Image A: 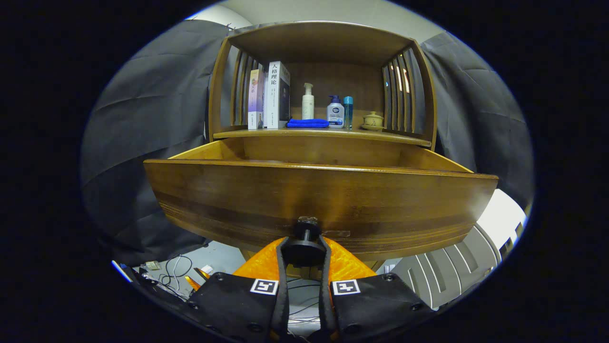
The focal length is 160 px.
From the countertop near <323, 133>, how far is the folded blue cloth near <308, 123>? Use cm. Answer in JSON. {"answer_cm": 19.1}
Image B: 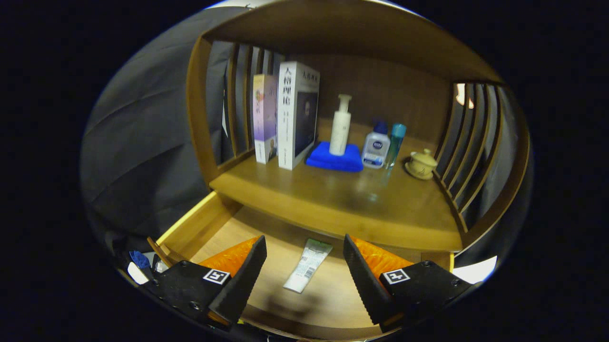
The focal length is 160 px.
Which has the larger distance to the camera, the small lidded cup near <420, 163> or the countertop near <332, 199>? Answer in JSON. {"answer": "small lidded cup"}
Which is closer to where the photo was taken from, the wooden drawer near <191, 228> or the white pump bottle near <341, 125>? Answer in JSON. {"answer": "wooden drawer"}
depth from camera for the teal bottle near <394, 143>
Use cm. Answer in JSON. {"answer_cm": 33.2}
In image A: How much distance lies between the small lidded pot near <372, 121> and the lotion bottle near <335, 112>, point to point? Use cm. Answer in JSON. {"answer_cm": 13.5}
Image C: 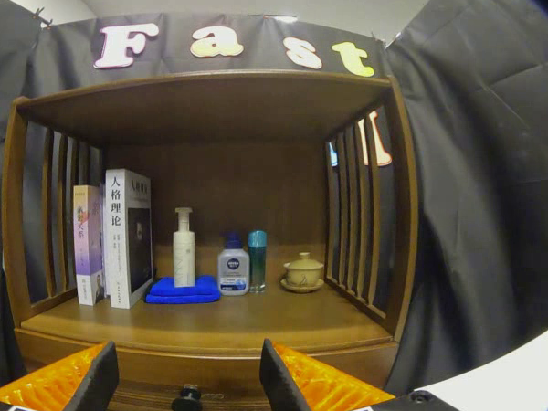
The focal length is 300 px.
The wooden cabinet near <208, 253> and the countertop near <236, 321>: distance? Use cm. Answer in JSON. {"answer_cm": 26.8}
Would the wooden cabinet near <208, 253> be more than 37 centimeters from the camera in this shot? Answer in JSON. {"answer": true}
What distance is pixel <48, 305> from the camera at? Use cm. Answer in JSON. {"answer_cm": 36.1}
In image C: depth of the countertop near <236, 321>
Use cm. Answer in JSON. {"answer_cm": 41.2}
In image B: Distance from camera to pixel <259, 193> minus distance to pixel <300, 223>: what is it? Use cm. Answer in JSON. {"answer_cm": 5.2}
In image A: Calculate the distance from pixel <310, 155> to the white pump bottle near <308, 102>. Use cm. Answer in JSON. {"answer_cm": 24.5}
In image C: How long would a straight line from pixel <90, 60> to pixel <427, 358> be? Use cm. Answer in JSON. {"answer_cm": 207.0}
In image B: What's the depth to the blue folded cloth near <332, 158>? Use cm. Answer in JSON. {"answer_cm": 35.4}
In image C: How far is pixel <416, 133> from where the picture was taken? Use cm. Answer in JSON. {"answer_cm": 119.5}
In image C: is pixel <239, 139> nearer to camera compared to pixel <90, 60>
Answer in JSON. {"answer": true}
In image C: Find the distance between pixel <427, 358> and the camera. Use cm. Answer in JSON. {"answer_cm": 90.1}
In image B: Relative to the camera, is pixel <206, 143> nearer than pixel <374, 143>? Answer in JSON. {"answer": true}
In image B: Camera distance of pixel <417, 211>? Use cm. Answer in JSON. {"answer_cm": 24.0}
